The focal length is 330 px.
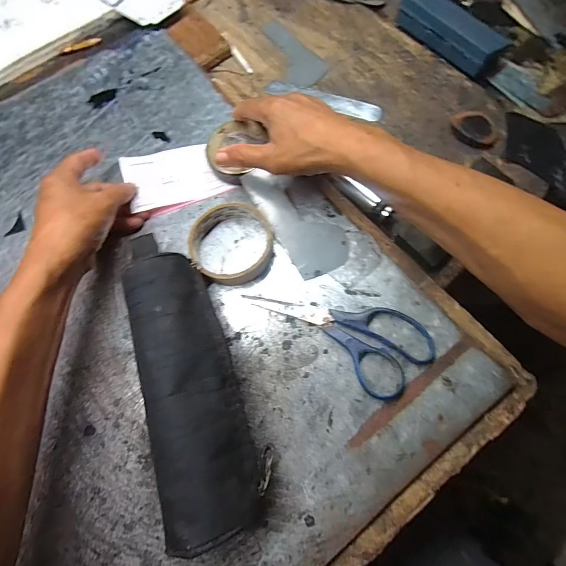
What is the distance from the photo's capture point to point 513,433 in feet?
3.589

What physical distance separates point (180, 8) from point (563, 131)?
55.8 cm

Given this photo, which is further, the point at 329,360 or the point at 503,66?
the point at 503,66

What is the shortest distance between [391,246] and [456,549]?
1.191 feet

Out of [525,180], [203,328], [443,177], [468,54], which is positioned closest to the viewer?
[443,177]

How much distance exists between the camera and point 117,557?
0.910 feet

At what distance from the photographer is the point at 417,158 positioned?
24.2cm

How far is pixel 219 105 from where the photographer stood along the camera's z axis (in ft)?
1.337

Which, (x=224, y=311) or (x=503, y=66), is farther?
(x=503, y=66)

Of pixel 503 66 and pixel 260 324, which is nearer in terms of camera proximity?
pixel 260 324

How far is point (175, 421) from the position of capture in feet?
0.786

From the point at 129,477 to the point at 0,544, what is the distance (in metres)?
0.092

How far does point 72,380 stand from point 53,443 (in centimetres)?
5.3

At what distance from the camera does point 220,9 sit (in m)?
0.493

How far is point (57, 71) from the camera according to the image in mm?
438

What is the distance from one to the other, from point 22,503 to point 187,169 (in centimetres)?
34.3

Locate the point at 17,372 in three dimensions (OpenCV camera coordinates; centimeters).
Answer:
(-18.2, 6.1, 23.2)

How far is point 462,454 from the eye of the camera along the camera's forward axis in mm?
280

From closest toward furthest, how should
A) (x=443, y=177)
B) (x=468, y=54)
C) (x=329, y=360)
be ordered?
(x=443, y=177) → (x=329, y=360) → (x=468, y=54)

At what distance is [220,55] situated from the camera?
1.478 feet

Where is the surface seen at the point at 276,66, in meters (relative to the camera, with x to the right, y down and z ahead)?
(-0.010, -0.312, 0.458)

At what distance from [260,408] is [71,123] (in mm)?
420

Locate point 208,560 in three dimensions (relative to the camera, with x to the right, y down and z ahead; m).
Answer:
(-0.058, 0.217, 0.272)
